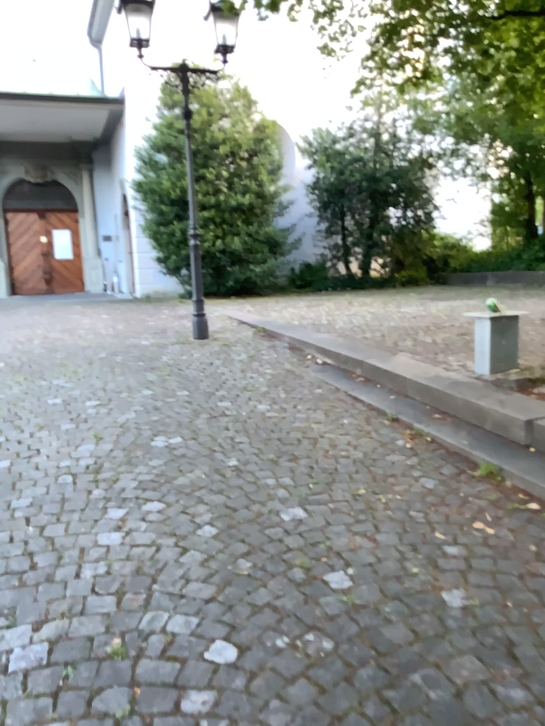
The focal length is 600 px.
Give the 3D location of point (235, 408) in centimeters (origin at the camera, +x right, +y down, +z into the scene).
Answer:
(-26, 38, 427)

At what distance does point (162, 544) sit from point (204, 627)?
56cm

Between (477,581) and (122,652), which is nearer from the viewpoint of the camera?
(122,652)

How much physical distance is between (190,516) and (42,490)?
32.5 inches

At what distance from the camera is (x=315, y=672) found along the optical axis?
5.50 feet

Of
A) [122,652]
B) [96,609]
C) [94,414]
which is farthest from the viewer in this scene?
[94,414]

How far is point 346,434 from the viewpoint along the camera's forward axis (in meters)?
3.71

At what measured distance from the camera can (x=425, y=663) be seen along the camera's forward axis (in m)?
1.70

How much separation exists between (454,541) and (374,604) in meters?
0.56

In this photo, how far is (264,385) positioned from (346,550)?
8.71 feet

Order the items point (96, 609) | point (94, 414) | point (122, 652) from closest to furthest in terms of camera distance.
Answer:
point (122, 652) → point (96, 609) → point (94, 414)

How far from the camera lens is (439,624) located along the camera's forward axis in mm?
1875

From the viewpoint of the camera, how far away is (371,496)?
9.25ft

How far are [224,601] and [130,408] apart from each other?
2.48m

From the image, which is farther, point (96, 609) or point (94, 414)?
point (94, 414)

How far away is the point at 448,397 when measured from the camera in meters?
3.88

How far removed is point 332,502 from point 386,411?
153cm

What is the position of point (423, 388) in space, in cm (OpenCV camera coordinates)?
(106, 23, 416)

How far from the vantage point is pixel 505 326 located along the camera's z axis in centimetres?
416

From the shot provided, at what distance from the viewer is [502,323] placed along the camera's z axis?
4160 mm

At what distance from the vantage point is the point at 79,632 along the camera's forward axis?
1871mm

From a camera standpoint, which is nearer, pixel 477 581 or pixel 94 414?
pixel 477 581

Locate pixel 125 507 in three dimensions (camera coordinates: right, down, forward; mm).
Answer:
(-665, 694, 2713)
